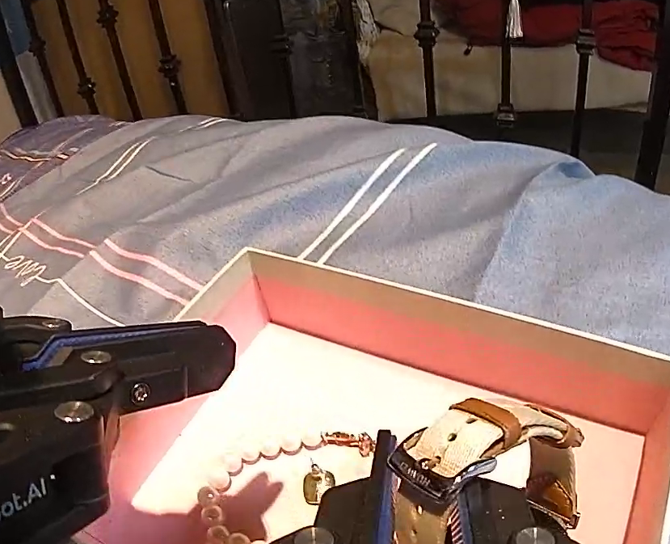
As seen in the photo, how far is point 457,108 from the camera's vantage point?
1118 mm

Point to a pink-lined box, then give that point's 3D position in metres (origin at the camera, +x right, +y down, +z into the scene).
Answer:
(467, 315), at (0.050, 0.016, 0.185)

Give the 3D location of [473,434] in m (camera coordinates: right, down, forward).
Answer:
(0.030, 0.035, 0.101)

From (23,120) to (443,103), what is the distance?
1.001m

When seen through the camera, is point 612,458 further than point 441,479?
Yes

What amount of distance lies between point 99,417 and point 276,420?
0.493 feet

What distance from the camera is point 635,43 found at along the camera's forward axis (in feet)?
3.018

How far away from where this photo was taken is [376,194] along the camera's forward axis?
32.3 centimetres

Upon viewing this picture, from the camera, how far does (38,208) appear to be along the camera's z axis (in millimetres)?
432

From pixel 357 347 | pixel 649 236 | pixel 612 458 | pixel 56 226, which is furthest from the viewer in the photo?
pixel 56 226

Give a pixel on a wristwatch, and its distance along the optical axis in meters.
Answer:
(504, 440), 0.100 meters

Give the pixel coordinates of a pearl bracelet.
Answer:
(233, 482)

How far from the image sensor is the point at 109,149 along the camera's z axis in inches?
19.37

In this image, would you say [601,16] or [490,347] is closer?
[490,347]

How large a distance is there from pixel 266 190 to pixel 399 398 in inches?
6.66

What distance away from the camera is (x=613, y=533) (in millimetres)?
144

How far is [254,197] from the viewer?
0.316m

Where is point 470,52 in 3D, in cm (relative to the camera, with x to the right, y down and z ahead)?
(29.8, -52.0, 106.0)

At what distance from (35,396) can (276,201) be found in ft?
0.824

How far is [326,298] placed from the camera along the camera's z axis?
0.224 metres
